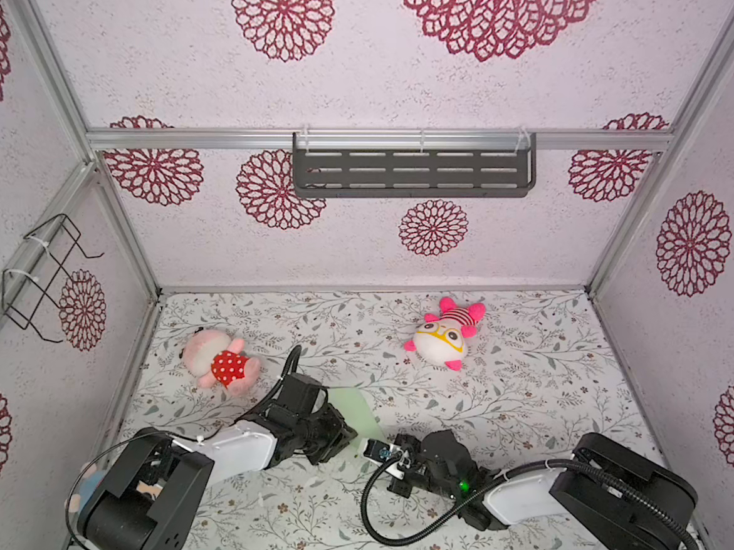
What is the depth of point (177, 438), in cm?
52.4
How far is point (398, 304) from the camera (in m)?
1.212
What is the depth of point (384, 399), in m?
1.028
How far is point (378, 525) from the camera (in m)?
0.853
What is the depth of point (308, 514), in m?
0.868
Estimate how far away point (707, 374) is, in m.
0.902
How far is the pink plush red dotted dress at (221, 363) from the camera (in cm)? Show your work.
Actual span ≈ 12.5 cm
Edges: (212, 390), (230, 336)
Span in the image = √((230 − 212)² + (390 − 336)²) = 57 px
Focal length ≈ 470 px
Distance from the camera = focal length × actual span ÷ span in the image = 470 × 12.5 ÷ 57 = 103.1 cm
